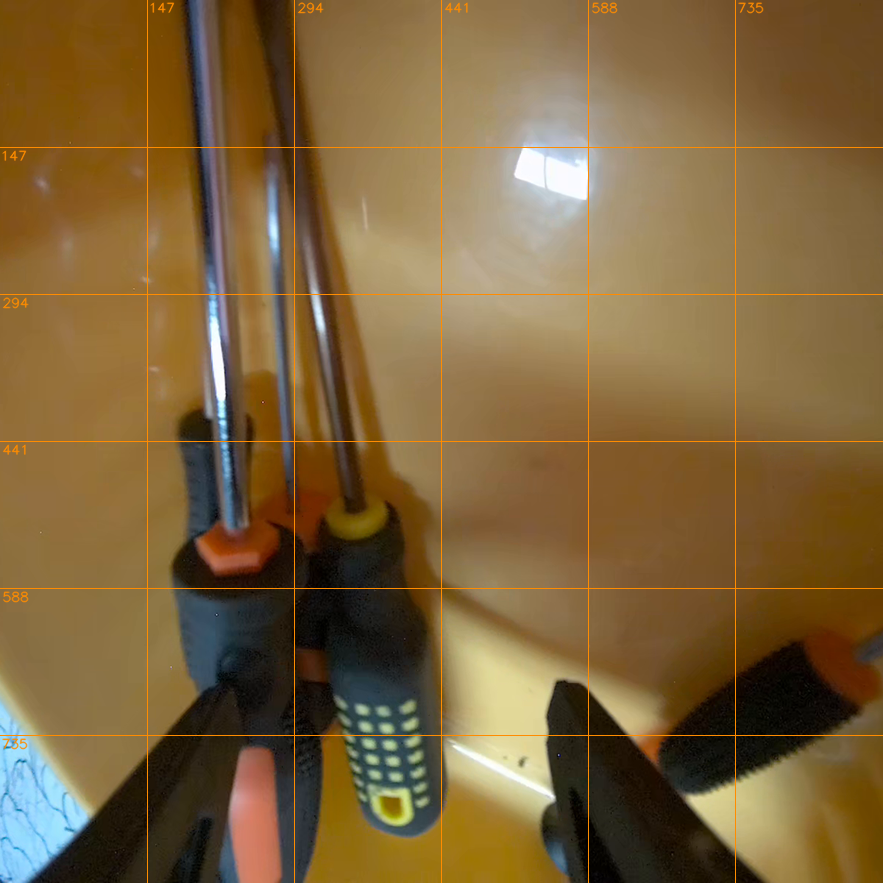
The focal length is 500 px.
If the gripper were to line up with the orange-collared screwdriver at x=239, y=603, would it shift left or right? That's left.
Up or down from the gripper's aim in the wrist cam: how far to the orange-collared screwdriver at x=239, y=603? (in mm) Approximately 21mm up.
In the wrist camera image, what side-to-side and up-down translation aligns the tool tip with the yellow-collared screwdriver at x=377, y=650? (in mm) Jog 4mm to the left and 0mm up.
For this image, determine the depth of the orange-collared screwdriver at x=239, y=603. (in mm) Looks like 91mm.
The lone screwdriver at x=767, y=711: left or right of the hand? Pretty sure it's right.
